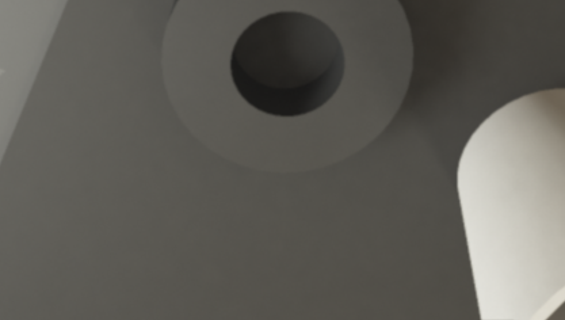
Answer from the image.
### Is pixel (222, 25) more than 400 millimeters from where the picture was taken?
no

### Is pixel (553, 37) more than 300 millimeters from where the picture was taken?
no

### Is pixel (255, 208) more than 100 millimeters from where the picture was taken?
yes

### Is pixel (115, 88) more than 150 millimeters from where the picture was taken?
yes

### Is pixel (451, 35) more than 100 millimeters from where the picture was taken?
yes

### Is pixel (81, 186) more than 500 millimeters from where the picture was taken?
no

